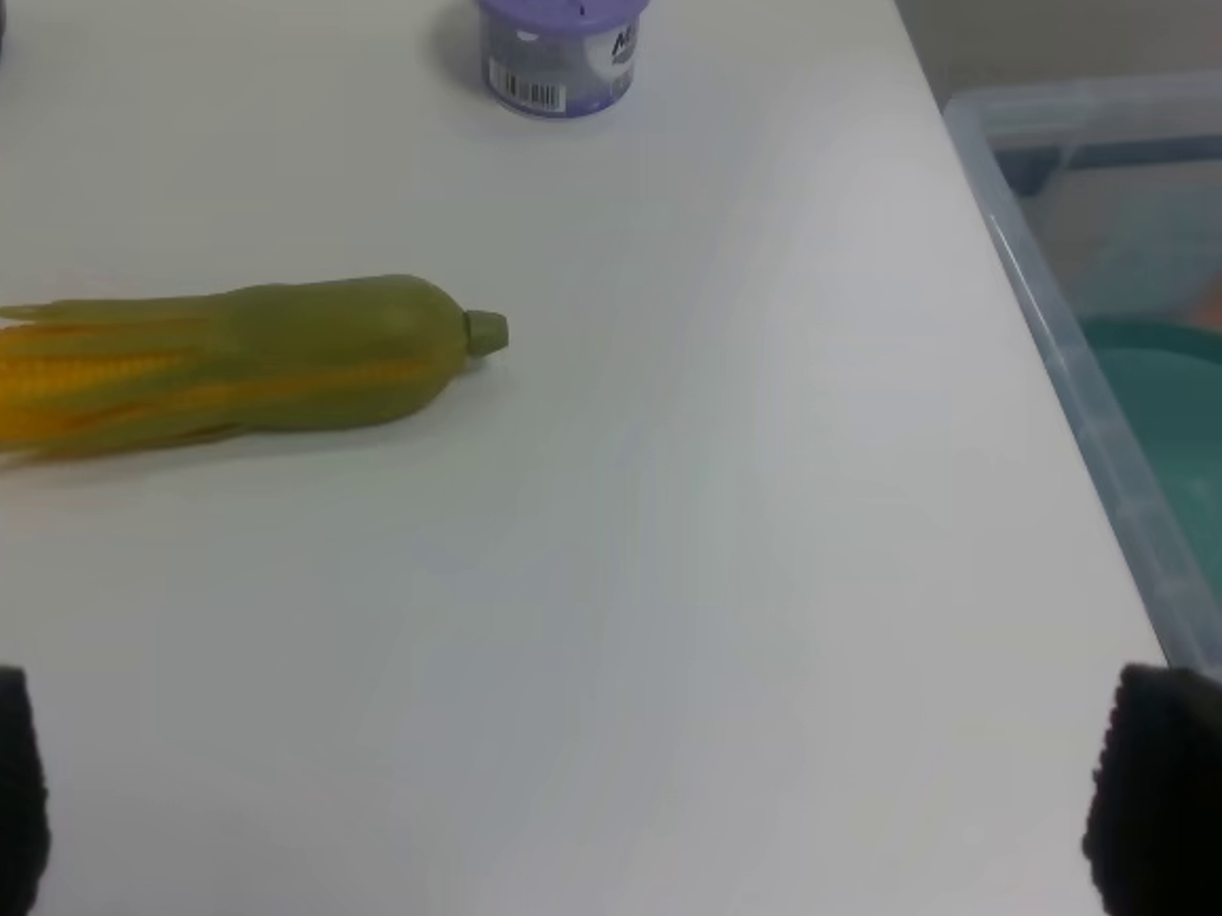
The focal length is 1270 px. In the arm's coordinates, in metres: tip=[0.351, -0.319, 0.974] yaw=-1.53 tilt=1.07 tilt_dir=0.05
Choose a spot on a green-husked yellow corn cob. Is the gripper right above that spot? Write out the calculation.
Green-husked yellow corn cob: at (188, 361)
Where the gripper would land: below the image
Offset right in the image ≈ -0.123 m
Offset up in the image ≈ 0.229 m
Image right, in the arm's axes = (cos(yaw), sin(yaw)) = (cos(-1.53), sin(-1.53)) = (0.041, -0.999)
Image up, in the arm's axes = (-sin(yaw), cos(yaw)) = (0.999, 0.041)
Move = offset right × image right + offset up × image up = -0.123 × (0.041, -0.999) + 0.229 × (0.999, 0.041) = (0.224, 0.132) m
Goal = tip + move = (0.351, -0.319) + (0.224, 0.132) = (0.575, -0.187) m
Length of the move = √(0.224² + 0.132²) = 0.260 m
Lined up (within 0.02 m)? 0.260 ≥ 0.02, so no
